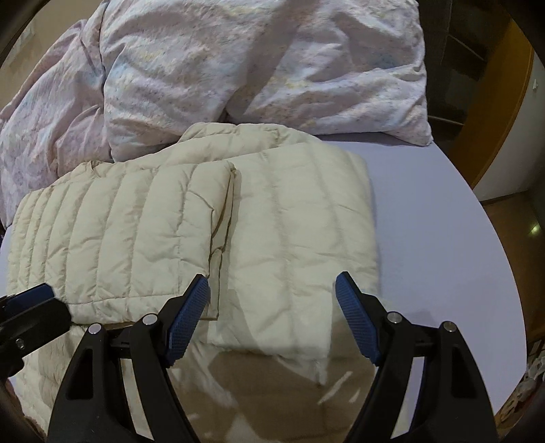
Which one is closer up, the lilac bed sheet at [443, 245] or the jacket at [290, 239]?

jacket

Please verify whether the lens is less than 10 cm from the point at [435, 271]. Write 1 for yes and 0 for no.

0

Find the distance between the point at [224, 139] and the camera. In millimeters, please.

228

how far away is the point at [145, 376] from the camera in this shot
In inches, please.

1.6

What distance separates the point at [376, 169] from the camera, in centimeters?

25.7

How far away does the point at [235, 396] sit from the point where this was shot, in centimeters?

10.2

